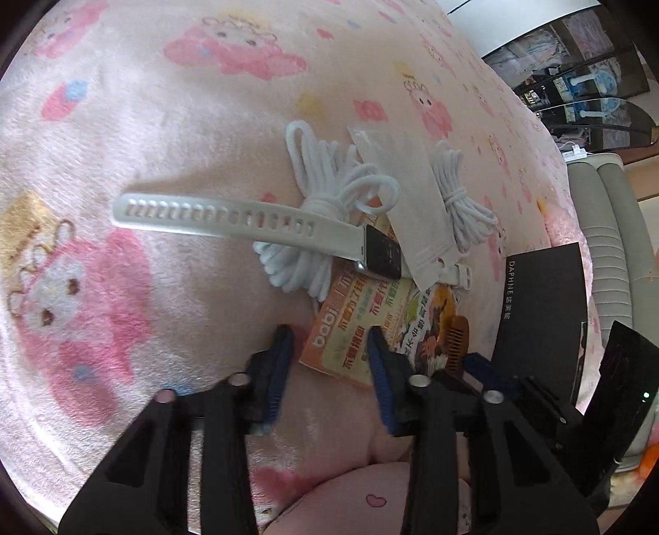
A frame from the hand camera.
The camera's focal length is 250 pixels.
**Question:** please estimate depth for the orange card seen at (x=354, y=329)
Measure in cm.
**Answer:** Approximately 12.8 centimetres.

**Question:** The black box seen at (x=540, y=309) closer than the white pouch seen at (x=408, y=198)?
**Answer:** no

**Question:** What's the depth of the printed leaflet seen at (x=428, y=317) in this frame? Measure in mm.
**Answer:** I'd say 160 millimetres.

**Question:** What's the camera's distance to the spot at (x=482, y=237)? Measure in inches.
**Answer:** 6.9 inches, roughly.

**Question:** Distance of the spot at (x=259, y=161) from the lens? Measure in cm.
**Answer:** Maybe 10.9 centimetres.

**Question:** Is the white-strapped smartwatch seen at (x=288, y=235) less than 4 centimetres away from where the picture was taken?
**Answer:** no

